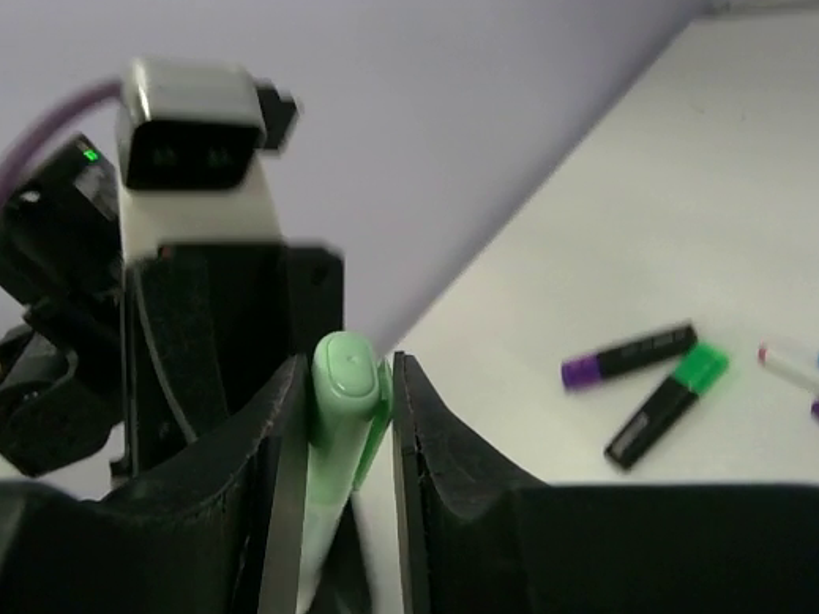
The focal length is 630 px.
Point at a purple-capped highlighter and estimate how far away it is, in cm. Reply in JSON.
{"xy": [616, 360], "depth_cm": 47.3}
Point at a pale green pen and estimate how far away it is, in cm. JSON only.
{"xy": [352, 384], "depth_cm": 13.6}
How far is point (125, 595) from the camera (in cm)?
4.9
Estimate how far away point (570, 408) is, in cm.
49.4
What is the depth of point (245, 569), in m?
0.076
